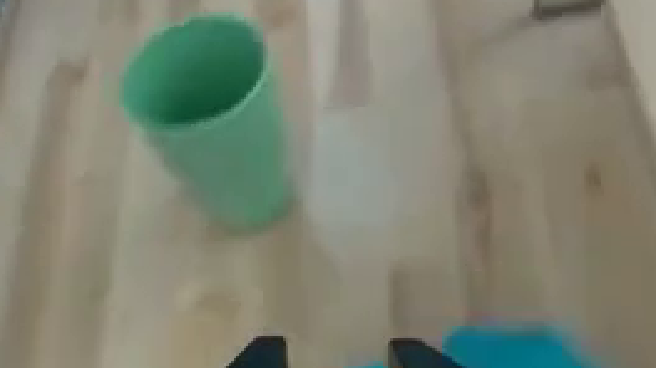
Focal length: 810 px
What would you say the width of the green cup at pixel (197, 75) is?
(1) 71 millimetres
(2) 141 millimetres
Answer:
1
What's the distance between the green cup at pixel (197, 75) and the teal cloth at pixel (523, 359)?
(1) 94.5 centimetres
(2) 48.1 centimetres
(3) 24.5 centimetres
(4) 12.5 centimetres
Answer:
3
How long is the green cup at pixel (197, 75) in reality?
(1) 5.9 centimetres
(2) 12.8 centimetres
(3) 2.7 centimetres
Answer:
2
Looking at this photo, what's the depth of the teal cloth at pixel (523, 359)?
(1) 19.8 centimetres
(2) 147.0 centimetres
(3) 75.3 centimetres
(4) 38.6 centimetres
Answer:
4
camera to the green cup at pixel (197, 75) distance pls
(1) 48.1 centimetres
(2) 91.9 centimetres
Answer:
1
